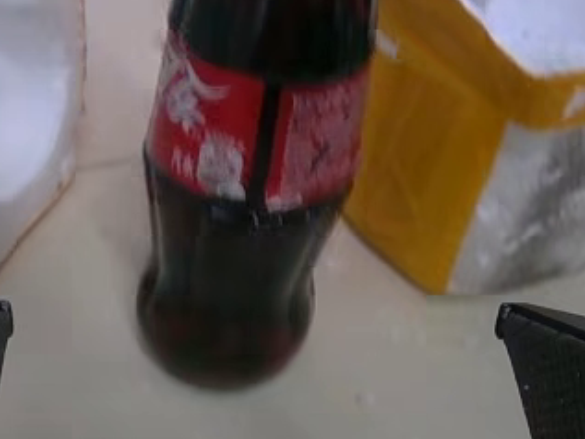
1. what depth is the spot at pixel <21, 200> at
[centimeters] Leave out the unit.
25.6
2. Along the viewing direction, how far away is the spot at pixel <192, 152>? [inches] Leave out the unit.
6.8
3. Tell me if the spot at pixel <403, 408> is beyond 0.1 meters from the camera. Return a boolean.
true
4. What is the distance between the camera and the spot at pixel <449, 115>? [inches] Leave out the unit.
9.0
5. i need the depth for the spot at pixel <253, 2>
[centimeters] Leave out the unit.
15.7
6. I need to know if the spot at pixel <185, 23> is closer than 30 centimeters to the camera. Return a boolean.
true
